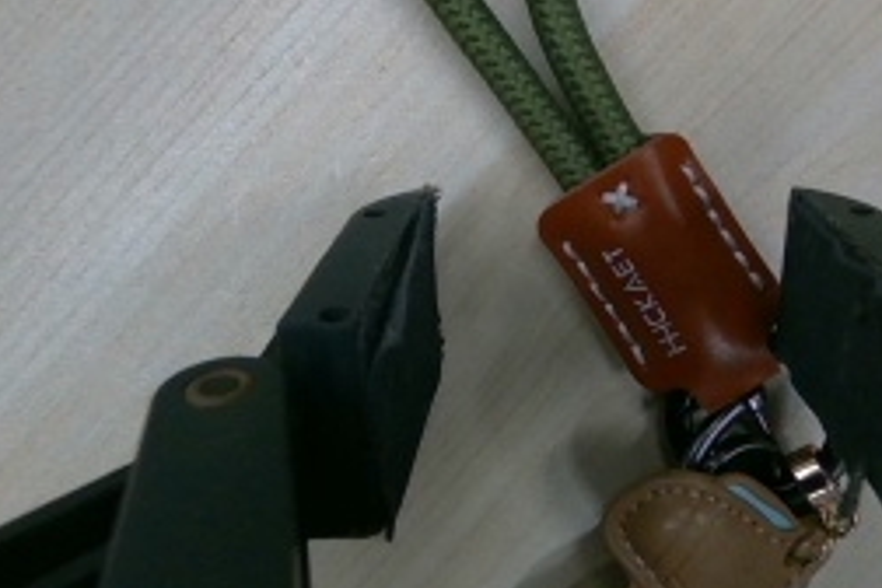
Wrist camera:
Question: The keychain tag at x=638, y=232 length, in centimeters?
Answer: I'd put the keychain tag at x=638, y=232 at 3.8 cm.

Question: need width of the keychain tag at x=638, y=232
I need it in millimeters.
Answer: About 24 mm.

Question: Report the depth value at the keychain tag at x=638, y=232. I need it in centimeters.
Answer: 10.6 cm.

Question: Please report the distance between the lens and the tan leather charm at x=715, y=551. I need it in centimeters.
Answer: Somewhere near 10.9 cm.

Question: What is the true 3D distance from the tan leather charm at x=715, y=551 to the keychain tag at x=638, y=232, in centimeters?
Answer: Roughly 4.8 cm in a straight line.

